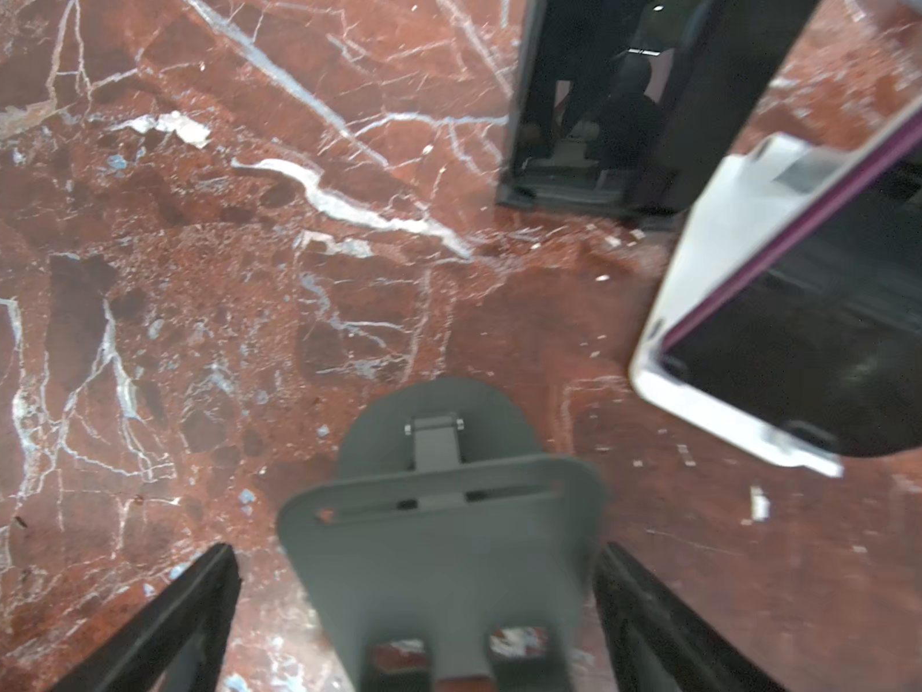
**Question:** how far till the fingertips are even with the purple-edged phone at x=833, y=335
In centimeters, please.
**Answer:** 3.0 cm.

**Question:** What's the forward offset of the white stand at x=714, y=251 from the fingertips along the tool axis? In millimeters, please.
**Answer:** 95 mm.

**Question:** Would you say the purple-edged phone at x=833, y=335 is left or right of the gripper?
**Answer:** Right.

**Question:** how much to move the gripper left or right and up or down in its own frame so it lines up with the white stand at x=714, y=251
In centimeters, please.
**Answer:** 12.4 cm to the right and 4.8 cm up.

